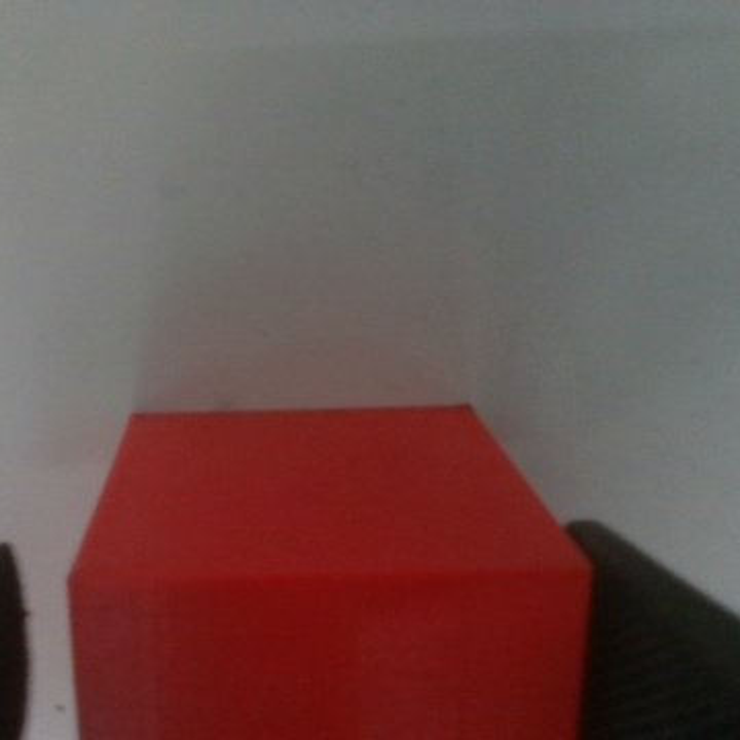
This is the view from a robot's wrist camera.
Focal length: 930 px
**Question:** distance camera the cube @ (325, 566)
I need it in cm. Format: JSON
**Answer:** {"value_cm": 9.4}

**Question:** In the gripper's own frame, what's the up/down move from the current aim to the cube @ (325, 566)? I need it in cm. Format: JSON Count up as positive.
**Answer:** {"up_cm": 2.0}

